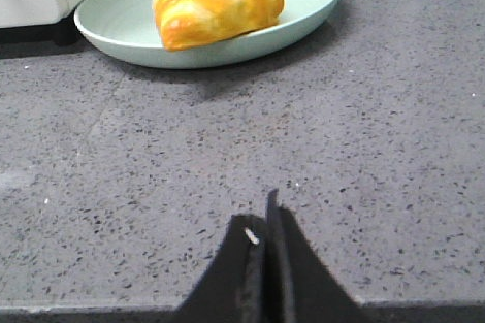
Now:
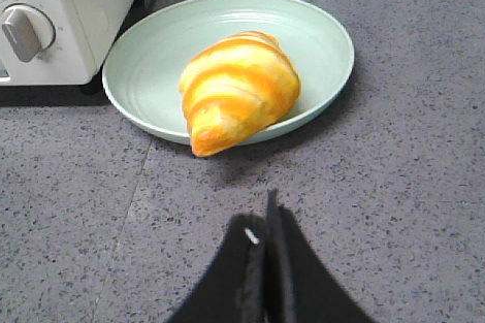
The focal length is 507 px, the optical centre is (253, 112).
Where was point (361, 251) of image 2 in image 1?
[357, 140]
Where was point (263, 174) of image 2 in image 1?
[246, 90]
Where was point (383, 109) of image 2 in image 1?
[378, 34]
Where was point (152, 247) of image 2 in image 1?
[116, 154]
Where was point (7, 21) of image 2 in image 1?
out of view
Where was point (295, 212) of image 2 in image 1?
[281, 115]
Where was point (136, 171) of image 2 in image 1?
[106, 97]
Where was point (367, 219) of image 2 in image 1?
[364, 115]
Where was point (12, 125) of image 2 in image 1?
out of view
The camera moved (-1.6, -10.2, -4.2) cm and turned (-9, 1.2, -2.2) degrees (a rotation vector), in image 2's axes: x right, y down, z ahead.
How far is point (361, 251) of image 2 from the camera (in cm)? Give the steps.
In image 1: (357, 140)
Lens distortion: small
Without the rotation = (357, 140) rotated by (9, -1.2, 2.2) degrees = (347, 64)
Disparity in y = 64 - 251 = -187 px
Pixels from centre = 64 - 112 = -48 px
Depth = (focal length × move down - pixels from centre × move ahead) / disparity = (507 × (-10.2) - (-48) × (-4.2)) / (-187) = (-5171.4 - 201.6) / (-187) = -5373 / (-187) = 28.7 cm
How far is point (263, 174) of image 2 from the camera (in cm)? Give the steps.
In image 1: (246, 90)
Lens distortion: small
Without the rotation = (246, 90) rotated by (9, -1.2, 2.2) degrees = (238, 9)
Disparity in y = 9 - 174 = -165 px
Pixels from centre = 9 - 112 = -103 px
Depth = (focal length × move down - pixels from centre × move ahead) / disparity = (507 × (-10.2) - (-103) × (-4.2)) / (-165) = (-5171.4 - 432.6) / (-165) = -5604 / (-165) = 34.0 cm
